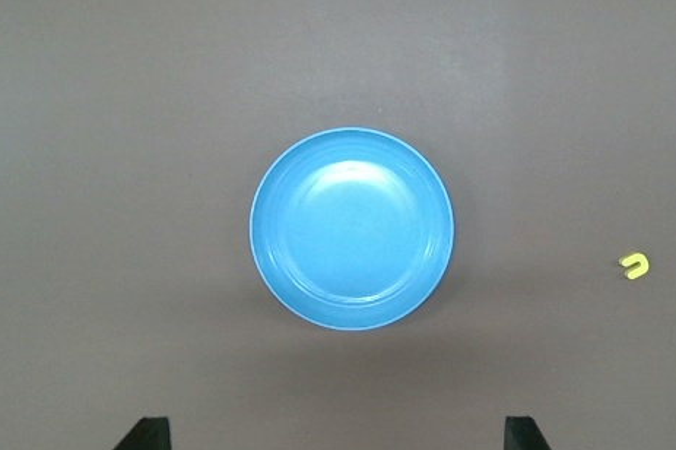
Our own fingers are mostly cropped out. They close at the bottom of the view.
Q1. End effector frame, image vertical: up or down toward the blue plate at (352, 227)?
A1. Up.

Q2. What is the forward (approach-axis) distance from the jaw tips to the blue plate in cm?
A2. Approximately 40.6 cm.

